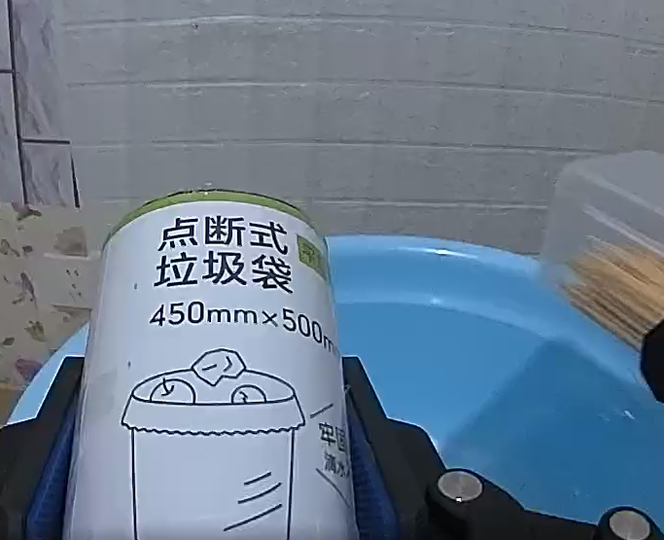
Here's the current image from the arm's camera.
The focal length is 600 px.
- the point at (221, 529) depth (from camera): 6.9 cm
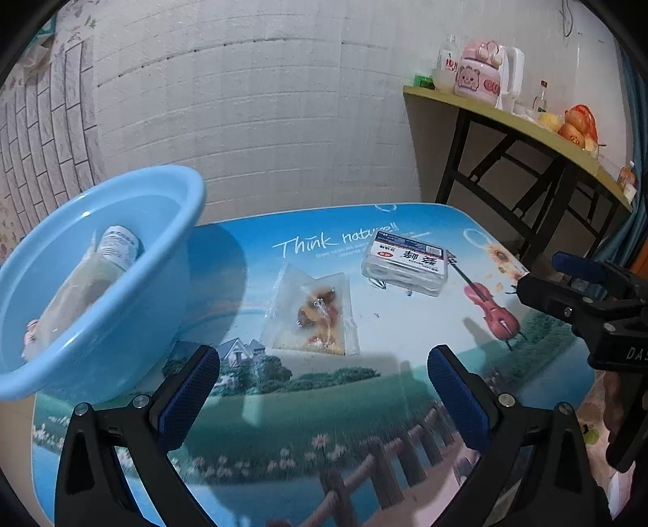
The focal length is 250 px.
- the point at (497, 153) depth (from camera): 54.0 cm
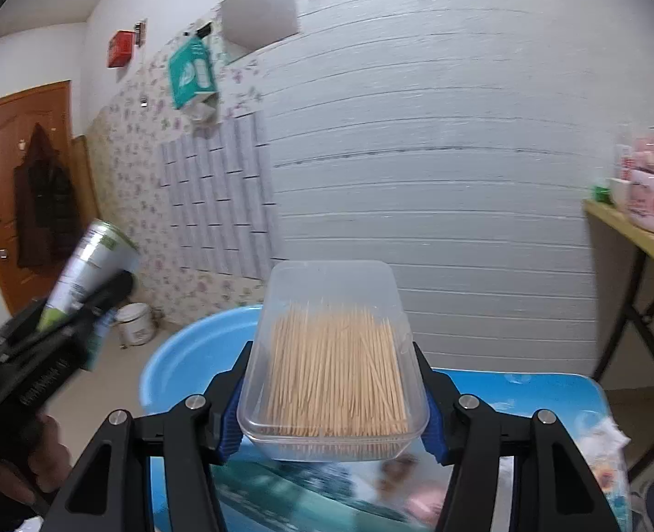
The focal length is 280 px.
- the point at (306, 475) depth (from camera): 25.1 cm
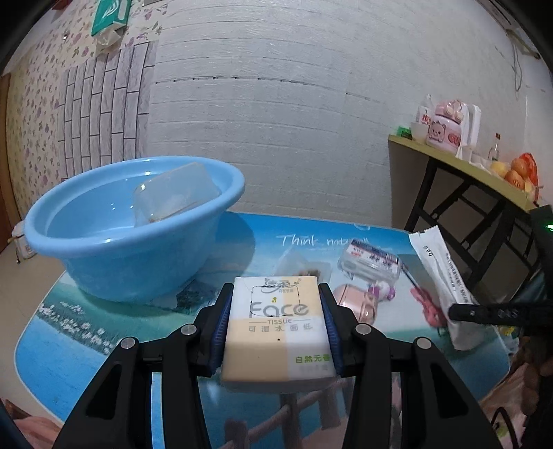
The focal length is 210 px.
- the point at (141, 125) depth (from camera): 61.3 cm
